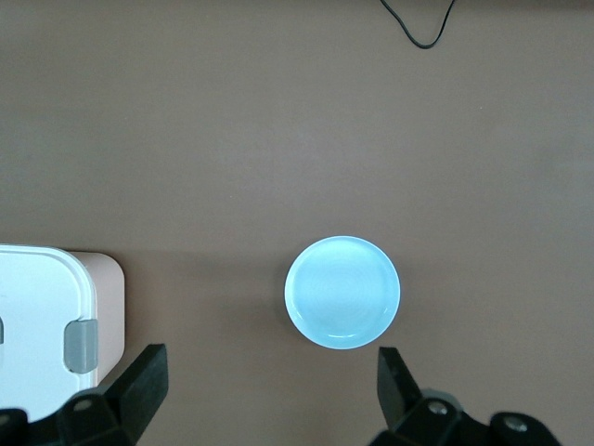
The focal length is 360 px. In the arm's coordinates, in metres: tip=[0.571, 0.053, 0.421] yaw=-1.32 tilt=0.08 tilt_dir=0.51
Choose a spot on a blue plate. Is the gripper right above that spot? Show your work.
Blue plate: at (343, 283)
Going straight down, the gripper lands at: (296, 251)
Offset right in the picture ≈ 0.078 m
Offset up in the picture ≈ -0.054 m
Picture right, in the arm's axes = (cos(yaw), sin(yaw)) = (cos(-1.32), sin(-1.32)) = (0.248, -0.969)
Picture up, in the arm's axes = (-sin(yaw), cos(yaw)) = (0.969, 0.248)
Move = offset right × picture right + offset up × picture up = 0.078 × (0.248, -0.969) + (-0.054) × (0.969, 0.248) = (-0.033, -0.089) m
Target = tip + move = (0.571, 0.053) + (-0.033, -0.089) = (0.538, -0.036) m
Distance to move = √((-0.033)² + (-0.089)²) = 0.095 m
Lined up (within 0.02 m)? 0.095 ≥ 0.02, so no
